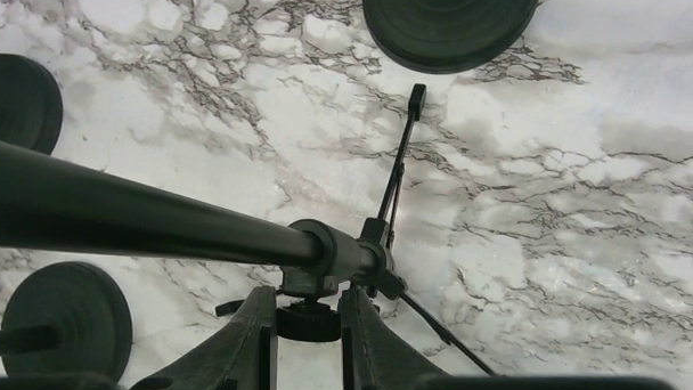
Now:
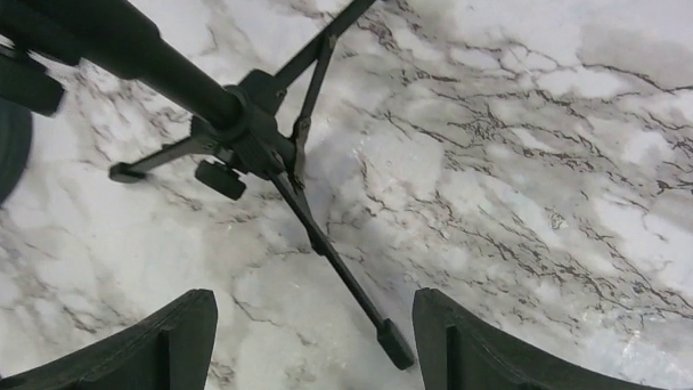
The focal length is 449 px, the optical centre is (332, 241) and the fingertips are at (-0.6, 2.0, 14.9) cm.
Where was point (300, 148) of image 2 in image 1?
[398, 268]
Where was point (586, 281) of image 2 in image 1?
[668, 320]
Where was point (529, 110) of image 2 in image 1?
[579, 198]
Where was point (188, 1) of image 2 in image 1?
[250, 164]
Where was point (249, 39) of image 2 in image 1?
[319, 187]
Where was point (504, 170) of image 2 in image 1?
[575, 249]
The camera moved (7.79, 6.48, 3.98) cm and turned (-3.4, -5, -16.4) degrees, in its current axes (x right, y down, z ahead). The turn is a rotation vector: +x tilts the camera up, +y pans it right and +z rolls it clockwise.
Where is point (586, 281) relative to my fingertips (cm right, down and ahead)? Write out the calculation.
In image 1: (668, 320)
Lens distortion: small
Without the rotation = (668, 320) rotated by (3.4, 5, 16.4) degrees = (692, 400)
Parallax in y = 400 − 281 = 119 px
Pixels from centre = 400 − 241 = 159 px
Depth = (focal length × move down − pixels from centre × move ahead) / parallax = (449 × 6.48 − 159 × 3.98) / 119 = (2909.52 − 632.82) / 119 = 2276.7 / 119 = 19.1 cm
Right of the camera = (x − centre x) × depth / focal length = (586 − 332) × 19.1 / 449 = 10.8 cm
Down from the camera = (y − centre y) × depth / focal length = (281 − 241) × 19.1 / 449 = 1.7 cm
From the fingertips = (right, down, depth) − fingertips = (10.8, 1.7, 19.1) − (-0.6, 2.0, 14.9) = (11.4, -0.3, 4.2) cm
Would the fingertips close on that exact spot? no
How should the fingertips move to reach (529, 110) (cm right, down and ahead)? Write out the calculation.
In image 1: (579, 198)
Lens distortion: small
Without the rotation = (579, 198) rotated by (3.4, 5, 16.4) degrees = (639, 250)
Parallax in y = 250 − 110 = 140 px
Pixels from centre = 250 − 241 = 9 px
Depth = (focal length × move down − pixels from centre × move ahead) / parallax = (449 × 6.48 − 9 × 3.98) / 140 = (2909.52 − 35.82) / 140 = 2873.7 / 140 = 20.5 cm
Right of the camera ≈ 9.1 cm
Down from the camera ≈ -6.1 cm
From the fingertips = (right, down, depth) − fingertips = (9.1, -6.1, 20.5) − (-0.6, 2.0, 14.9) = (9.7, -8.1, 5.6) cm
Would the fingertips close on that exact spot? no
